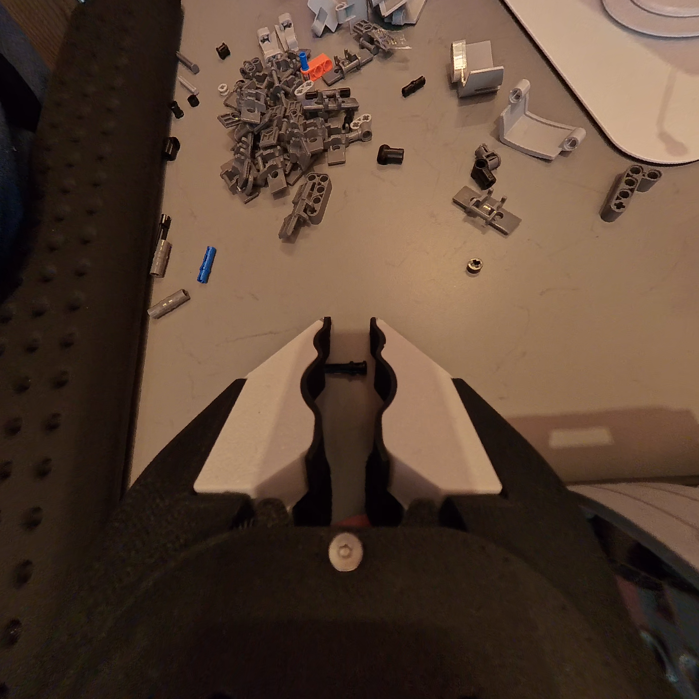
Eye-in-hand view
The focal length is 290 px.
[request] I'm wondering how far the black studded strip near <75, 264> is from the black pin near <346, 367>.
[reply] The black pin near <346, 367> and the black studded strip near <75, 264> sit about 173 mm from each other.
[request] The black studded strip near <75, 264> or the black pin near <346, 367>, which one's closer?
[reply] Weighing the black pin near <346, 367> against the black studded strip near <75, 264> for camera distance, the nearer is the black pin.
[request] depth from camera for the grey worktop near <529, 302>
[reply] The picture puts the grey worktop near <529, 302> at a depth of 150 mm.
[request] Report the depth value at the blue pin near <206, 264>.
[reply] The distance between the lens and the blue pin near <206, 264> is 182 mm.
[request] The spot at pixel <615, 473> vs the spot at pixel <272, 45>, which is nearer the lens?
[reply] Checking the spot at pixel <615, 473> against the spot at pixel <272, 45>, the one with less depth is the spot at pixel <615, 473>.
